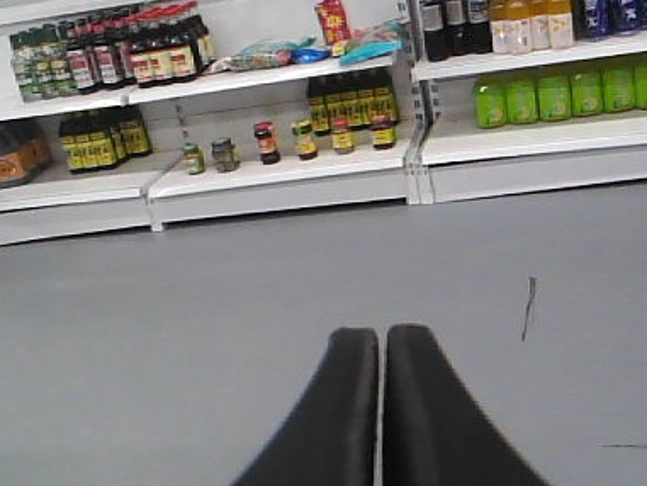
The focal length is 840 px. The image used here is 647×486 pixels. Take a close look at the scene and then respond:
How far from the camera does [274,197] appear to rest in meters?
2.691

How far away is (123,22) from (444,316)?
1538 mm

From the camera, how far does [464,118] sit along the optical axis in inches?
109.02

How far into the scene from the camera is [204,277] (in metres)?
2.423

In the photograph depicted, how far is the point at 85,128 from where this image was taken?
3.030m

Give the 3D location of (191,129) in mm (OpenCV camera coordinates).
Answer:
(-482, -413, 3076)

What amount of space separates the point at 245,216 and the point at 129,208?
38.7cm

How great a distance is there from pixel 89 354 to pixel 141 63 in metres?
1.019

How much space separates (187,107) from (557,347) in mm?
1763

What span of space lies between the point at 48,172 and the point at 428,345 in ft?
10.660

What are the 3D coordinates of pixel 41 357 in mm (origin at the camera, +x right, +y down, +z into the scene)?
(-701, 283, 2190)

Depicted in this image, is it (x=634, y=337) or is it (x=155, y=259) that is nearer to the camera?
(x=634, y=337)

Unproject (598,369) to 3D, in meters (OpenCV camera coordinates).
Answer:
(0.542, 0.250, 1.652)

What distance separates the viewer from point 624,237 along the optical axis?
2115mm

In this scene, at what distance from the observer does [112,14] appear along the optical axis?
289.8 cm

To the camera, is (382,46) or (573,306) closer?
(573,306)

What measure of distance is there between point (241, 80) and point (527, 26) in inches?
34.84

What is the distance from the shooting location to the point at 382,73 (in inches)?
107.72

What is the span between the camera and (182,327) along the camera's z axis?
2184 mm

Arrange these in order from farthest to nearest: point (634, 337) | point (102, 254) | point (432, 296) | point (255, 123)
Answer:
point (255, 123) → point (102, 254) → point (432, 296) → point (634, 337)

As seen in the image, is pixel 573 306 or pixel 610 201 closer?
pixel 573 306

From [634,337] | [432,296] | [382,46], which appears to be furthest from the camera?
[382,46]

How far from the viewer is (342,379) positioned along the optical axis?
0.102 m
